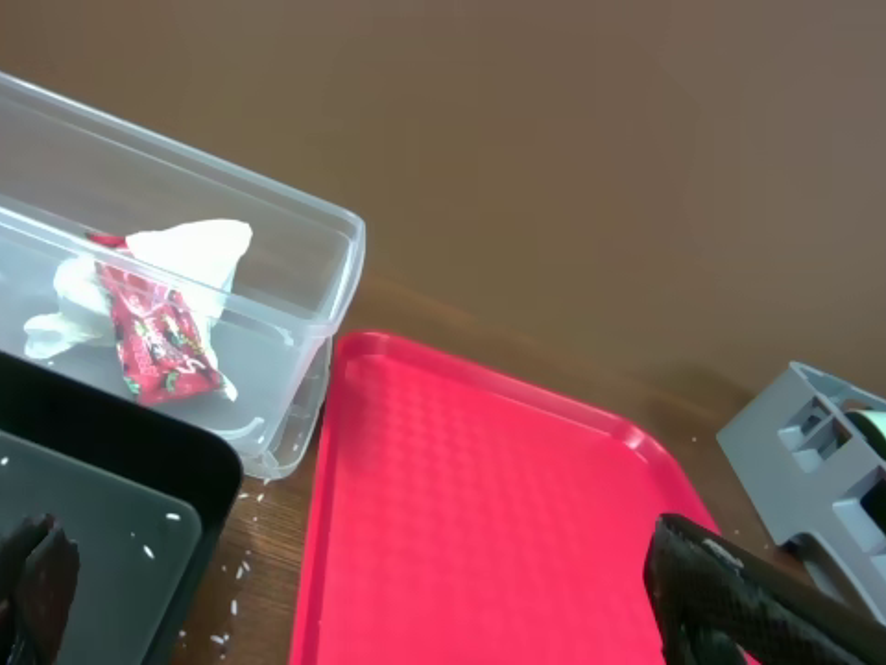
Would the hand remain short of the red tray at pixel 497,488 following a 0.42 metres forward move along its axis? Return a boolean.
False

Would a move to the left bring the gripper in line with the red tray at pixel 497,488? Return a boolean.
False

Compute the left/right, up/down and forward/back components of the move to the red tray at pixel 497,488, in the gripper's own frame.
0.092 metres to the right, 0.199 metres down and 0.247 metres forward

